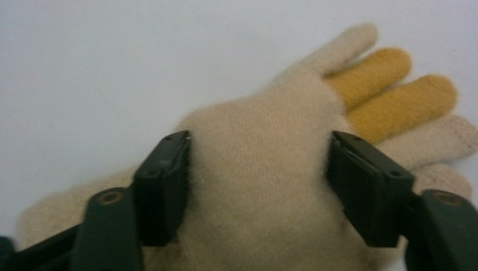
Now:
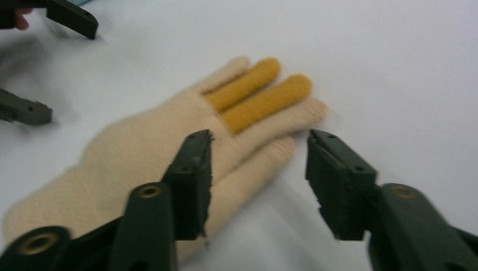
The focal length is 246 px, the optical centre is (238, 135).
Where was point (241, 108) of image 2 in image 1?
moved
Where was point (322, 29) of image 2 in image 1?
[104, 41]
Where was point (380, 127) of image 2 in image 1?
hidden
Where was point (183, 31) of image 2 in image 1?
out of view
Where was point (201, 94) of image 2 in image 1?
moved
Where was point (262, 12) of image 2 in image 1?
[23, 15]
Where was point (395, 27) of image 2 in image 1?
[198, 36]
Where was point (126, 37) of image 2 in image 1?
out of view
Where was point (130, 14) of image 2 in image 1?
out of view
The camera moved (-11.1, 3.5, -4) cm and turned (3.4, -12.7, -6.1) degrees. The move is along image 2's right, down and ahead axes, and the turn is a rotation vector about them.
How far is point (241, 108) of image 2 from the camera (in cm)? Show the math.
In image 1: it moved, so can't triangulate
Depth ~ 16.3 cm
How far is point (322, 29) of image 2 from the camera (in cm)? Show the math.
In image 1: (104, 41)
Lens distortion: small
Corrected for the turn = (104, 41) rotated by (-3.4, 12.7, 6.1) degrees = (178, 55)
Parallax in x = 178 - 322 = -144 px
Pixels from centre = 178 - 238 = -60 px
Depth = (focal length * move right - pixels from centre * move ahead) / parallax = (246 * (-11.1) - (-60) * (-4)) / (-144) = (-2730.6 - 240) / (-144) = -2970.6 / (-144) = 20.6 cm
